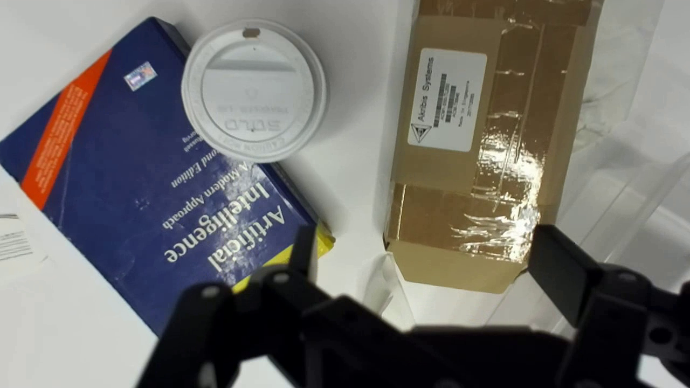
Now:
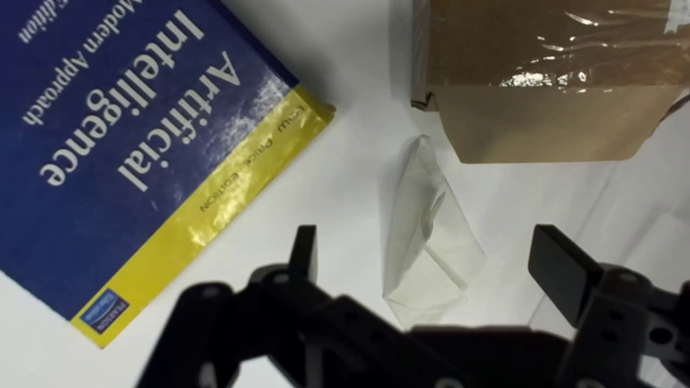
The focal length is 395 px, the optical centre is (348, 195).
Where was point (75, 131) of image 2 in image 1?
[189, 235]
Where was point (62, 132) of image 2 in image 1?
[182, 234]
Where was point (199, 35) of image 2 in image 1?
[267, 196]
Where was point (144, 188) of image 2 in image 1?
[220, 270]
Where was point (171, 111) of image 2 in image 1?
[244, 231]
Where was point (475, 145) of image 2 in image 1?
[413, 272]
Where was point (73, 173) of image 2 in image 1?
[182, 256]
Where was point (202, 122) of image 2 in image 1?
[260, 239]
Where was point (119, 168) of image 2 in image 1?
[208, 257]
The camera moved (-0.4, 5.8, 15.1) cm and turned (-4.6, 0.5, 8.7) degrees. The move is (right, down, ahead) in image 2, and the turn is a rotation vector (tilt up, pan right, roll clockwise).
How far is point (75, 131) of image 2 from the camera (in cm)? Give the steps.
Same point in image 1: (189, 235)
Lens distortion: small
Without the rotation = (189, 235) rotated by (4.6, -0.5, -8.7) degrees = (192, 227)
Shift in x = 192 - 75 = 117 px
Pixels from centre = 192 - 348 = -156 px
Depth = (focal length * move right - pixels from centre * move ahead) / shift = (395 * (-0.4) - (-156) * 15.1) / 117 = (-158 - (-2355.6)) / 117 = 2197.6 / 117 = 18.8 cm
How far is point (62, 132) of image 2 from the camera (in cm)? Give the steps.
Same point in image 1: (182, 234)
Lens distortion: small
Without the rotation = (182, 234) rotated by (4.6, -0.5, -8.7) degrees = (185, 227)
Shift in x = 185 - 62 = 123 px
Pixels from centre = 185 - 348 = -163 px
Depth = (focal length * move right - pixels from centre * move ahead) / shift = (395 * (-0.4) - (-163) * 15.1) / 123 = (-158 - (-2461.3)) / 123 = 2303.3 / 123 = 18.7 cm
